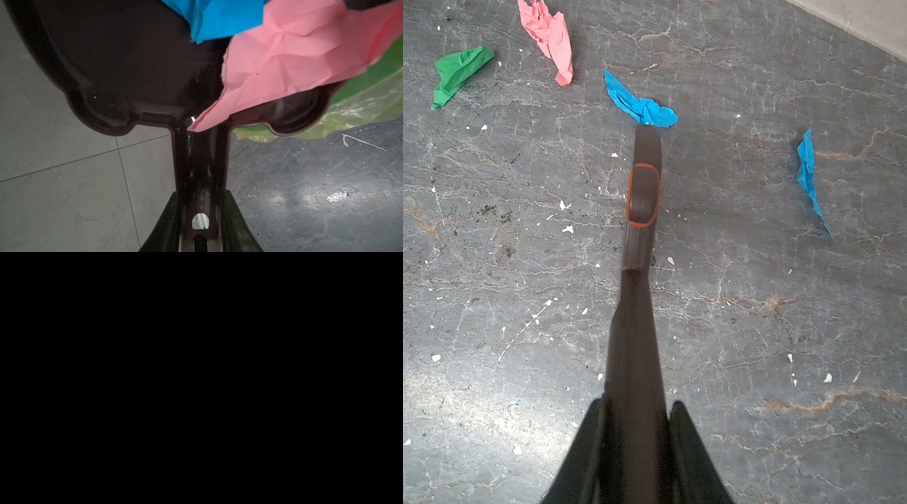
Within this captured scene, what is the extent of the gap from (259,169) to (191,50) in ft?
1.199

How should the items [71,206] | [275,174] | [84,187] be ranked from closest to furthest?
1. [71,206]
2. [84,187]
3. [275,174]

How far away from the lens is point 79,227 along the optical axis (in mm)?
230

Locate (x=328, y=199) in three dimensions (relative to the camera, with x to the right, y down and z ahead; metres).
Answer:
(0.277, 0.163, 0.308)

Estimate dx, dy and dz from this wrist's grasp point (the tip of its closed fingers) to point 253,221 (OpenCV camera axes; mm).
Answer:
(139, 203, 283)

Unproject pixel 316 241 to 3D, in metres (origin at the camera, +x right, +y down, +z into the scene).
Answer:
(0.263, 0.260, 0.322)

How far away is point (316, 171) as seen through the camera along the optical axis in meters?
0.313

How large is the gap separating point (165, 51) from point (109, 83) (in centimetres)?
3.3

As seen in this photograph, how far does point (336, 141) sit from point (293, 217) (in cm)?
19.2

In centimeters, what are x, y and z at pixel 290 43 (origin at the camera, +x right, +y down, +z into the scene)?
(3.8, -3.1, 6.0)

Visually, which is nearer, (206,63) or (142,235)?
(206,63)

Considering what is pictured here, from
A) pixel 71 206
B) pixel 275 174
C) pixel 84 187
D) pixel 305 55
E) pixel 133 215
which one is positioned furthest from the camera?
pixel 275 174

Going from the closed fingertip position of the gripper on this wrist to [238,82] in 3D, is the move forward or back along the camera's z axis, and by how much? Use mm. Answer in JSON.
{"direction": "back", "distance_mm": 34}

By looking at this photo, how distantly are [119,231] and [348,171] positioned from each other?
1.569 ft

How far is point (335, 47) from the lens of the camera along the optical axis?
59mm

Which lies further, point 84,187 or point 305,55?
point 84,187

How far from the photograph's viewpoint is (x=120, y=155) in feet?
1.040

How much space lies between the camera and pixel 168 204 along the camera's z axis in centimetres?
6.9

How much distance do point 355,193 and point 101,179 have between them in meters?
0.511

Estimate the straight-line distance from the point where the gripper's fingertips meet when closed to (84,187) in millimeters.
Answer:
261

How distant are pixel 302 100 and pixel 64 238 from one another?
339mm

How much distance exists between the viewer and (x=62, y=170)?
22.7 centimetres

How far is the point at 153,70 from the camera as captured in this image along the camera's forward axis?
69 millimetres

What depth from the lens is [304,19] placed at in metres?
0.056

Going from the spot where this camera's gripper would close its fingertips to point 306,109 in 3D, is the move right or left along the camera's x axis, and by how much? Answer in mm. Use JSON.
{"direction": "right", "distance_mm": 54}

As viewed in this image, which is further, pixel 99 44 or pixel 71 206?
pixel 71 206

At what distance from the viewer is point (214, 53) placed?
2.53 inches
